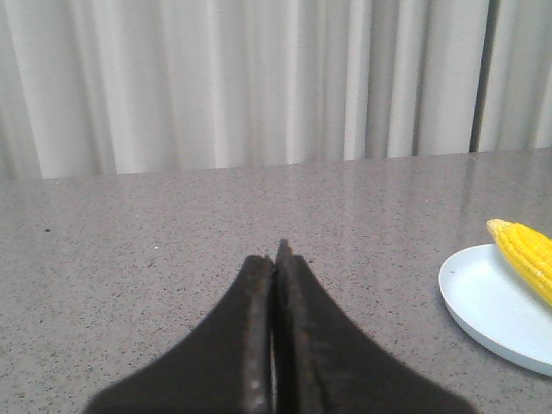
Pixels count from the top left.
Comparing point (366, 395) with point (284, 117), the object at greater depth is point (284, 117).
In terms of distance to the camera, between point (309, 211) and point (462, 19) the larger belongs to point (462, 19).
The distance from the camera to point (142, 342) is thirty-nine centimetres.
Looking at point (138, 310) and point (503, 158), what sits nearer the lens is point (138, 310).
The 3D distance between point (366, 395) and point (503, 158) comes to eighty-four centimetres.
Point (284, 117) and point (142, 342) sit about fifty centimetres from each other.
The actual distance between point (309, 211) and point (138, 310) is close to twenty-eight centimetres.
